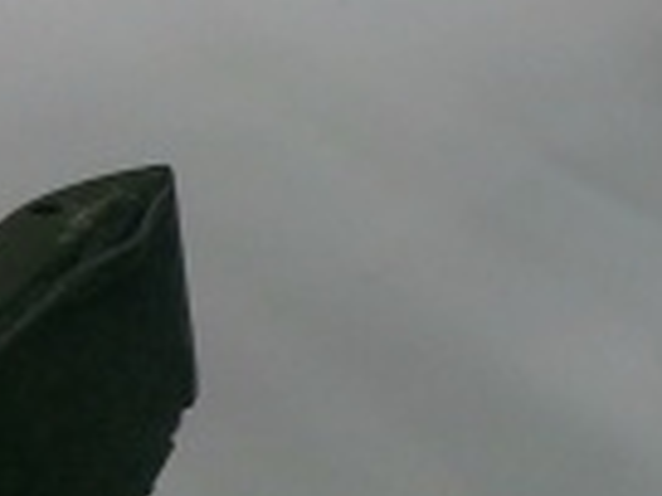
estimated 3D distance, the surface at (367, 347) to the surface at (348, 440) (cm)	2.4
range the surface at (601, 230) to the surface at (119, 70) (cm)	16.8
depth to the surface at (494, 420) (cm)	23.9
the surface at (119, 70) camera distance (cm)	35.1
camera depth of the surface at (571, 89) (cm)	29.3
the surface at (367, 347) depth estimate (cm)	26.1
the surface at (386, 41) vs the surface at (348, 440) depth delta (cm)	7.9
